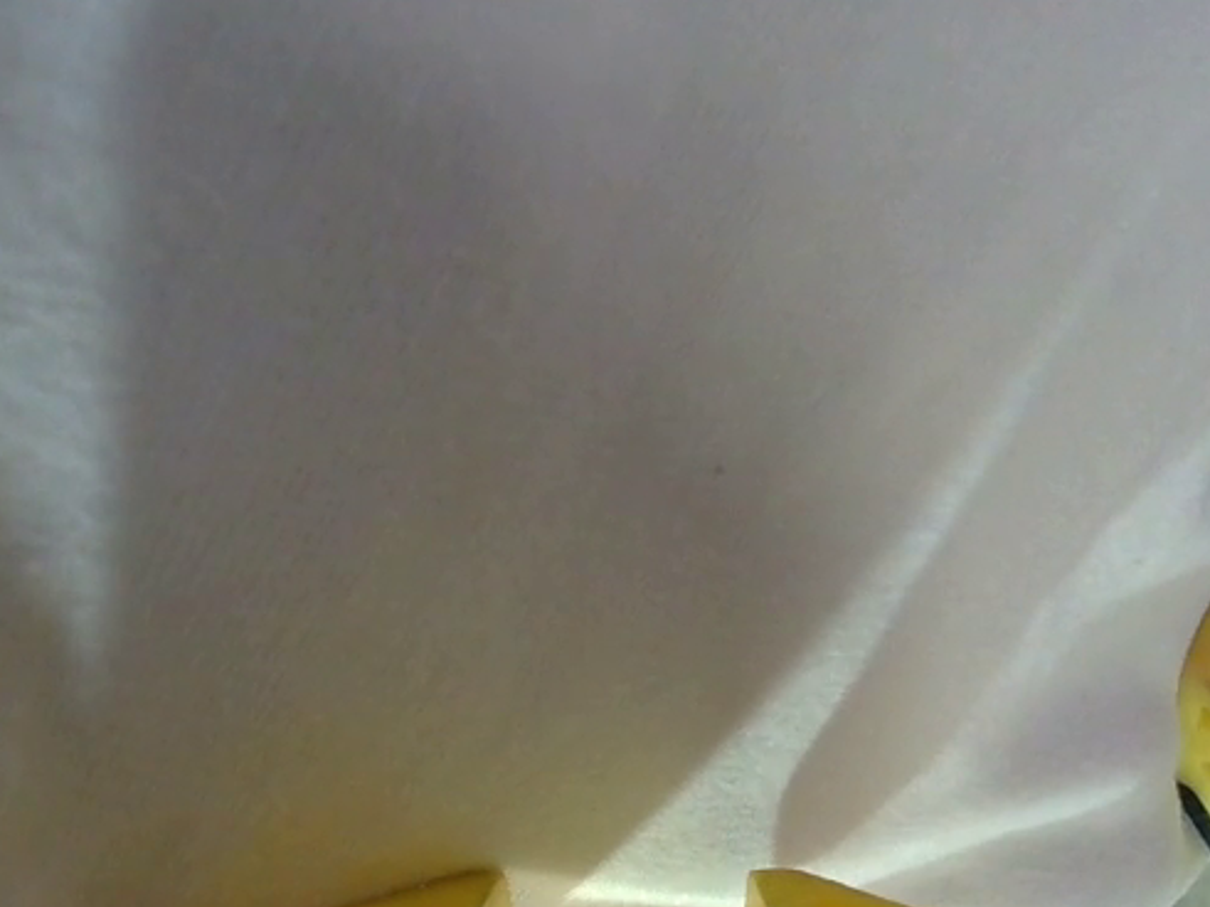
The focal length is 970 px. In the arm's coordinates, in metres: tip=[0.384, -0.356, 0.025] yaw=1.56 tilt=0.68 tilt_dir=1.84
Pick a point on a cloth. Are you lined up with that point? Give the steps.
Cloth: at (627, 432)
Going straight down, the gripper lands at: (608, 847)
Offset right in the image: about 0.005 m
Offset up in the image: about 0.041 m
Image right, in the arm's axes = (cos(yaw), sin(yaw)) = (cos(1.56), sin(1.56)) = (0.011, 1.000)
Image up, in the arm's axes = (-sin(yaw), cos(yaw)) = (-1.000, 0.011)
Move = offset right * image right + offset up * image up = 0.005 * (0.011, 1.000) + 0.041 * (-1.000, 0.011) = (-0.041, 0.005) m
Target = tip + move = (0.384, -0.356) + (-0.041, 0.005) = (0.343, -0.351) m
Distance to move = sqrt((-0.041)^2 + 0.005^2) = 0.041 m
Lined up (within 0.02 m)? 0.041 >= 0.02, so no
